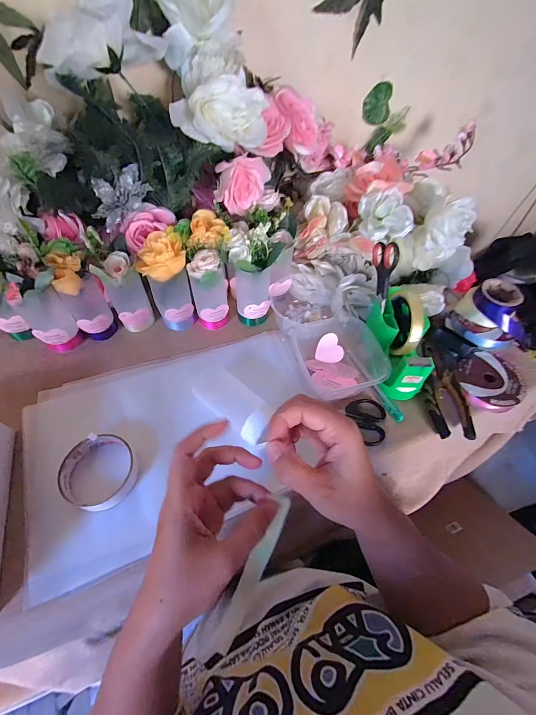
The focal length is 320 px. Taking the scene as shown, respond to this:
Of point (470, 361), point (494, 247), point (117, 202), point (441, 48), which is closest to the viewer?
point (117, 202)

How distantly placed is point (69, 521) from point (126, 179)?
1.418ft

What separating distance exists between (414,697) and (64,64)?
23.80 inches

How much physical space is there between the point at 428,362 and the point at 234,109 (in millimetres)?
377

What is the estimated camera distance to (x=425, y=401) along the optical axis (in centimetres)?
45.8

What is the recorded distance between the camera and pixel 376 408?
1.476 feet

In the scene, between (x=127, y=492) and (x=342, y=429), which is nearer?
(x=342, y=429)

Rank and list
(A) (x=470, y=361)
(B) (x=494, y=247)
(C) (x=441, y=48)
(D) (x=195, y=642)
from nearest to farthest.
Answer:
1. (D) (x=195, y=642)
2. (A) (x=470, y=361)
3. (C) (x=441, y=48)
4. (B) (x=494, y=247)

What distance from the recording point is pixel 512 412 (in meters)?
0.52

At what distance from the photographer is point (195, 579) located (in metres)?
0.21

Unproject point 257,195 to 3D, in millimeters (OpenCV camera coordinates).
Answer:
(-15, -234, 461)

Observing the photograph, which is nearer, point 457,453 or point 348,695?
point 348,695

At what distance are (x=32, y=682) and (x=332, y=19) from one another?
3.257 ft

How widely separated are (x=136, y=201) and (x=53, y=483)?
1.215ft

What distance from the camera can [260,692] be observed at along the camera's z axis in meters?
0.24

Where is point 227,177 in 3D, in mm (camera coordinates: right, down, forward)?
(-54, -243, 429)

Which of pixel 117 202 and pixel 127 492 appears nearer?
pixel 127 492

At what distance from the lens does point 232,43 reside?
1.252 feet

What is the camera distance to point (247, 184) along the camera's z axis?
1.460 ft

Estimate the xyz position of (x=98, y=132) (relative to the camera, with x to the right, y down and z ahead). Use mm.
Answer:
(-212, -279, 396)

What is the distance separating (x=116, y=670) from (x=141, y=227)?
464mm

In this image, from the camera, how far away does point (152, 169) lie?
424 mm

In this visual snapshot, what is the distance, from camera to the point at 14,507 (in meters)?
0.36
